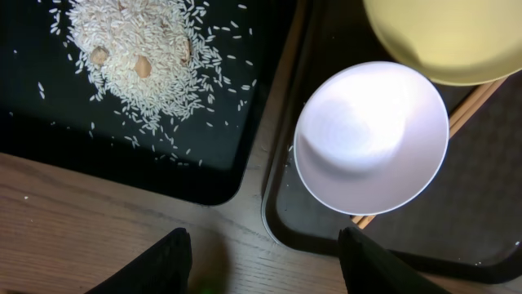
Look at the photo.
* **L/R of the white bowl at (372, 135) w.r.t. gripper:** Right.
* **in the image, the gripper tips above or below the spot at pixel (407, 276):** Above.
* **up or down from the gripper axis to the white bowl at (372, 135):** Down.
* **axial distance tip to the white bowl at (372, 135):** 15.3 cm.
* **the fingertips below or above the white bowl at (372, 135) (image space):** Below.
